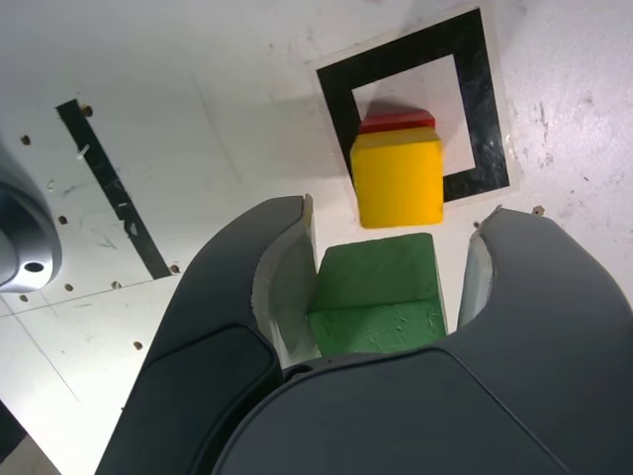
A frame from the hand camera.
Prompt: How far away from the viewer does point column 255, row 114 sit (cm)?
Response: 25.9 centimetres.

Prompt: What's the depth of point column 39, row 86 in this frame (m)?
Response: 0.277 metres.

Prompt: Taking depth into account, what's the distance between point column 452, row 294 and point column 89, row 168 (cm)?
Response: 29.5 centimetres.

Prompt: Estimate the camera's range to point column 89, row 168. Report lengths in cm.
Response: 29.9 centimetres.

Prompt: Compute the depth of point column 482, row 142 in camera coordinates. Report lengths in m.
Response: 0.241 metres.

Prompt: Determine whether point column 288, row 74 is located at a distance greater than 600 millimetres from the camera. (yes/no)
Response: No.

